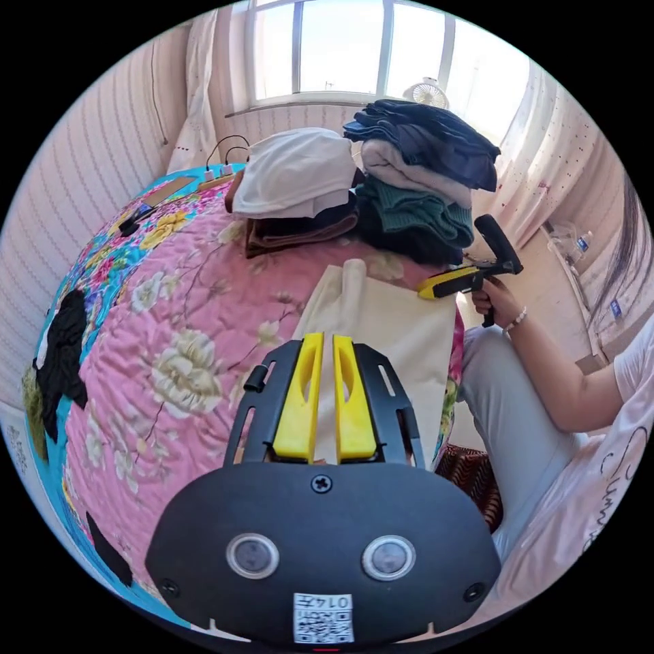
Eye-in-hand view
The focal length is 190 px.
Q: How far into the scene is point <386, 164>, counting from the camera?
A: That's 11.2 in.
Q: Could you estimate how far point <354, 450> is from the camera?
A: It's 2.4 in away.
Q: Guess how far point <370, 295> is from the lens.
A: Somewhere near 14.3 in.
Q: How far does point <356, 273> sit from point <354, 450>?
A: About 13.3 in.
